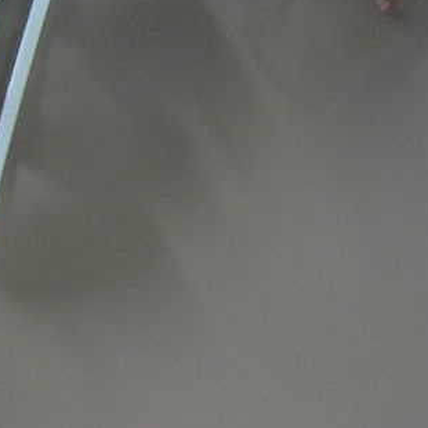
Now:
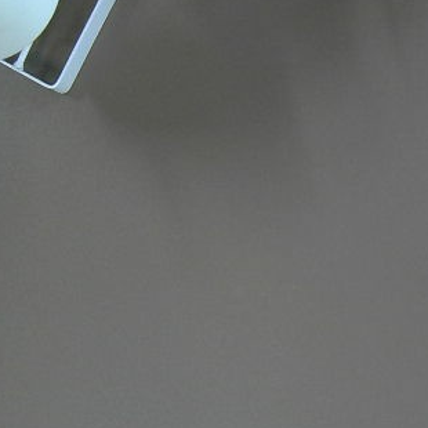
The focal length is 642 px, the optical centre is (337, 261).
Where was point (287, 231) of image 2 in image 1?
out of view
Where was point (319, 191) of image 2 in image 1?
[129, 396]
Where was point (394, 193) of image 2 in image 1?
[194, 383]
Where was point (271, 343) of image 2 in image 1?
out of view
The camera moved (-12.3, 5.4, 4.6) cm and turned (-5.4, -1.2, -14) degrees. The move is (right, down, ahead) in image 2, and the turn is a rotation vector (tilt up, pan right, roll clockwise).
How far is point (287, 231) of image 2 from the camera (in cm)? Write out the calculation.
In image 1: out of view, so can't triangulate
Estimated depth ≈ 36.4 cm
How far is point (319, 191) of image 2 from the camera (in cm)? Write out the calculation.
In image 1: (129, 396)
Lens distortion: small
Without the rotation = (129, 396) rotated by (5.4, 1.2, 14) degrees = (127, 282)
Parallax in x = 127 - 319 = -192 px
Pixels from centre = 127 - 337 = -210 px
Depth = (focal length * move right - pixels from centre * move ahead) / parallax = (642 * (-12.3) - (-210) * 4.6) / (-192) = (-7896.6 - (-966)) / (-192) = -6930.6 / (-192) = 36.1 cm
